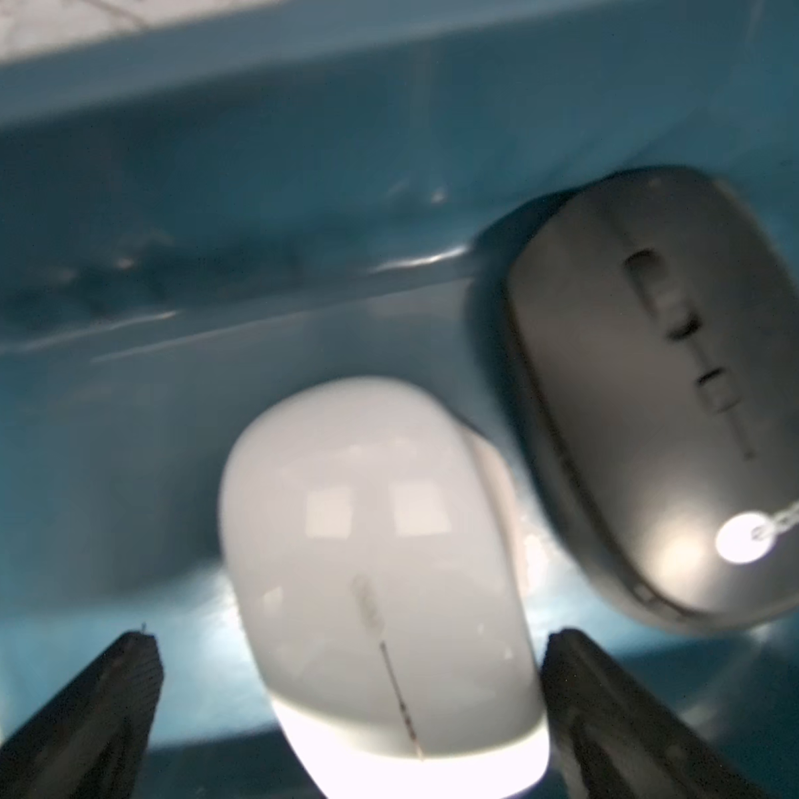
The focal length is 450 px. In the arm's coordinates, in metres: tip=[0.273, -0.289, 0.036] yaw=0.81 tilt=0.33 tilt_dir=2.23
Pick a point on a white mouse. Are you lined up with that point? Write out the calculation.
White mouse: pixel (371, 574)
Spot straight below the gripper: (343, 652)
Gap right in the picture: about 0.004 m
Gap up in the picture: about 0.022 m
Picture right, in the arm's axes = (cos(yaw), sin(yaw)) = (cos(0.81), sin(0.81)) = (0.689, 0.724)
Picture up, in the arm's axes = (-sin(yaw), cos(yaw)) = (-0.724, 0.689)
Move = gap right * picture right + gap up * picture up = 0.004 * (0.689, 0.724) + 0.022 * (-0.724, 0.689) = (-0.013, 0.018) m
New position = tip + move = (0.273, -0.289) + (-0.013, 0.018) = (0.260, -0.271) m
Distance to move = sqrt((-0.013)^2 + 0.018^2) = 0.022 m
Lined up (within 0.02 m)? 0.022 >= 0.02, so no
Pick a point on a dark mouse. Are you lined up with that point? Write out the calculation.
Dark mouse: pixel (690, 415)
Spot straight below the gripper: (343, 652)
Gap right in the picture: about 0.065 m
Gap up in the picture: about 0.048 m
Picture right, in the arm's axes = (cos(yaw), sin(yaw)) = (cos(0.81), sin(0.81)) = (0.689, 0.724)
Picture up, in the arm's axes = (-sin(yaw), cos(yaw)) = (-0.724, 0.689)
Move = gap right * picture right + gap up * picture up = 0.065 * (0.689, 0.724) + 0.048 * (-0.724, 0.689) = (0.010, 0.080) m
New position = tip + move = (0.273, -0.289) + (0.010, 0.080) = (0.283, -0.209) m
Distance to move = sqrt(0.010^2 + 0.080^2) = 0.081 m
Lined up (within 0.02 m)? 0.081 >= 0.02, so no
